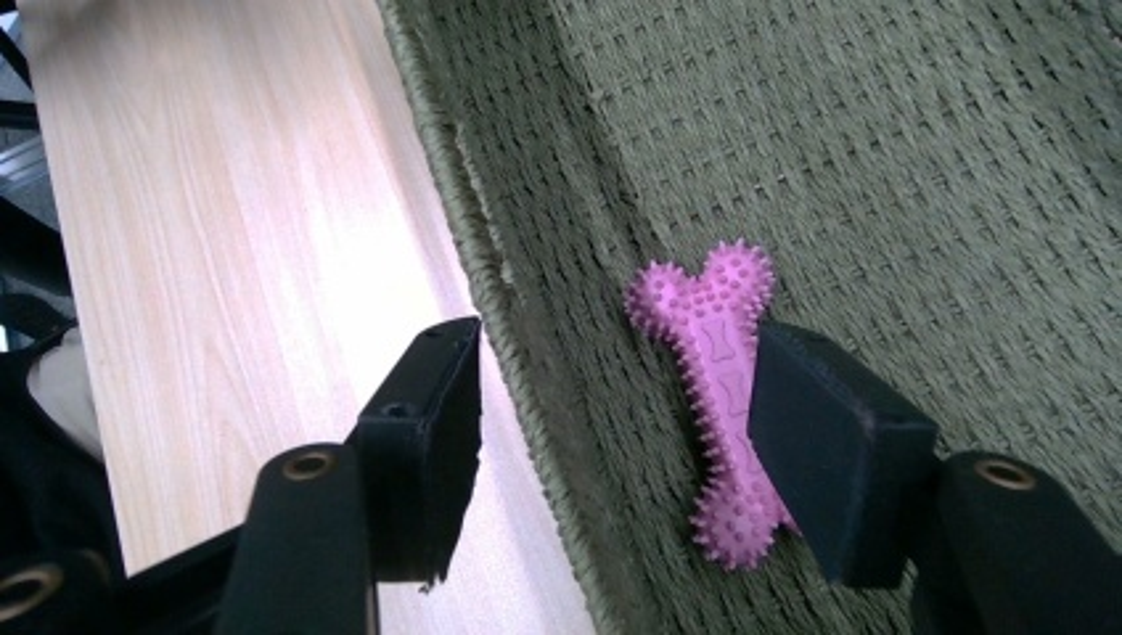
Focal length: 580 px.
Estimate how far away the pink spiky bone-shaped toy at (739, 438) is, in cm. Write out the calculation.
True span: about 9.7 cm
Edge pixels: (696, 278), (768, 547)
Apparent span = sqrt((768 - 696)^2 + (547 - 278)^2) = 278 px
Depth = focal length * true span / apparent span = 580 * 9.7 / 278 = 20.2 cm
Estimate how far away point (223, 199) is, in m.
0.307
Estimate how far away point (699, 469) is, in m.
0.229
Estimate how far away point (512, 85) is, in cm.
28.3
